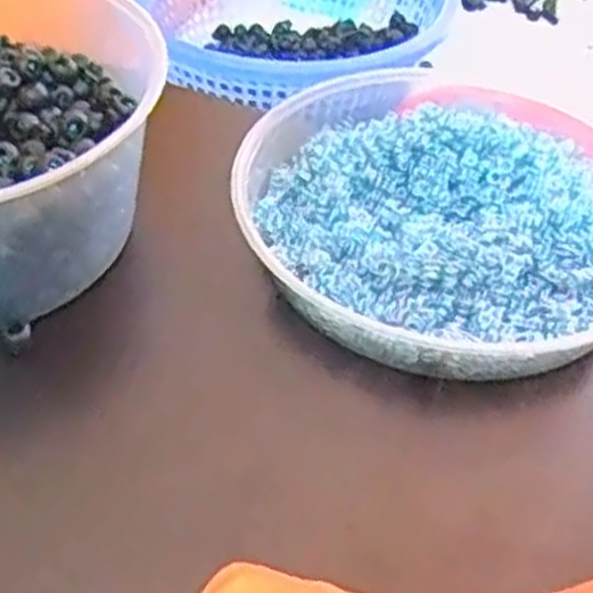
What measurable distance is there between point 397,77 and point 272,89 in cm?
13.1

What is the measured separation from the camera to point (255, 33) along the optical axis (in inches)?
31.64

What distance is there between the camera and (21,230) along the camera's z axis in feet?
1.220

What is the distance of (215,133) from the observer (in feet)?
1.786

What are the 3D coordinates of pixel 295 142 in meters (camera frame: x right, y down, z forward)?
(-0.001, -0.091, 0.515)

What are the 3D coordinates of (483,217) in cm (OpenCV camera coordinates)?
(9.8, -4.1, 45.9)

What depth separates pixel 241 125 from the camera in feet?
1.794

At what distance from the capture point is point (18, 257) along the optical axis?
383 mm

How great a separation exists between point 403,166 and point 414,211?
30 millimetres

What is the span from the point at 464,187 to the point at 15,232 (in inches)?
9.51

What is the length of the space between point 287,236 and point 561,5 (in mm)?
588

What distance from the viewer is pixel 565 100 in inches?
35.13

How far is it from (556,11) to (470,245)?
1.812 feet

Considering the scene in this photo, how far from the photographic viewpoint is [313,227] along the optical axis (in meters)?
0.450

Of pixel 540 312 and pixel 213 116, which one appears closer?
pixel 540 312

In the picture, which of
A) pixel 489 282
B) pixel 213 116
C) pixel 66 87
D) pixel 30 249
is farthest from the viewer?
pixel 213 116

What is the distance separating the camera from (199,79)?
0.630m

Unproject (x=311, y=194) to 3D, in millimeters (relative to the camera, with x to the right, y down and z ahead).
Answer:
(8, -56, 476)

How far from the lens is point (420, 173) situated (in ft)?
1.576

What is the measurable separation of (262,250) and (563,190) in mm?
174

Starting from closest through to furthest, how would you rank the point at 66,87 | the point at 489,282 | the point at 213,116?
the point at 489,282 < the point at 66,87 < the point at 213,116

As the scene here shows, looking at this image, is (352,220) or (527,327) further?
(352,220)

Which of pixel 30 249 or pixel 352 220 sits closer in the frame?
pixel 30 249
